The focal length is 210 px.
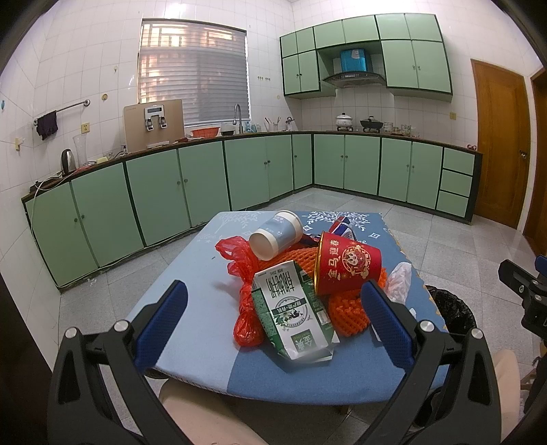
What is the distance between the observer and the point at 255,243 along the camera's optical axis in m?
0.34

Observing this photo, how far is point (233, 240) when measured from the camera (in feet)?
1.19

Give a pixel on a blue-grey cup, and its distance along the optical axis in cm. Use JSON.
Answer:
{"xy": [277, 234], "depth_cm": 32.6}

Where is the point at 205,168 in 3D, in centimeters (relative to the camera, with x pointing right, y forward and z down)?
(-59.4, 167.7, -47.3)

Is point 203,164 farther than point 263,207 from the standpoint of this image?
No

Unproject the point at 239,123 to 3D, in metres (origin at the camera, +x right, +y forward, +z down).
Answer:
(-0.418, 2.262, -1.201)

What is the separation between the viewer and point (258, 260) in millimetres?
347

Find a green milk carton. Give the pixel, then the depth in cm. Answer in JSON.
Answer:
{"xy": [291, 308], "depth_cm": 26.4}

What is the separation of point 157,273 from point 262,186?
1.39 meters

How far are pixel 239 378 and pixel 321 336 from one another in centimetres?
11.9

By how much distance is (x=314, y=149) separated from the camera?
105.55 inches

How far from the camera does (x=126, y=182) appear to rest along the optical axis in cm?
121.7

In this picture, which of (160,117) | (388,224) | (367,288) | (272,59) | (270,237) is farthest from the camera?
(272,59)

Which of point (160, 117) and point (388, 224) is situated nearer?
point (160, 117)

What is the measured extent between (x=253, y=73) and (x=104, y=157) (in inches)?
86.81

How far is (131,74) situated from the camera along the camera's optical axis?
127.1 centimetres

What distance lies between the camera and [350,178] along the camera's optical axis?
2.47 metres

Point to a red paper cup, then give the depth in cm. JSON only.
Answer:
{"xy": [349, 263], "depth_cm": 24.5}

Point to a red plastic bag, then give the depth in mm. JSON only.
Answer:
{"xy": [244, 270], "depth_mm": 329}

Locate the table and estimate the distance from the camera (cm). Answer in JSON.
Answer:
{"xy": [191, 328], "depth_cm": 28.5}

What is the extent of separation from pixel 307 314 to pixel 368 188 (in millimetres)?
2414

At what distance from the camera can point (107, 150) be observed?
1384 mm
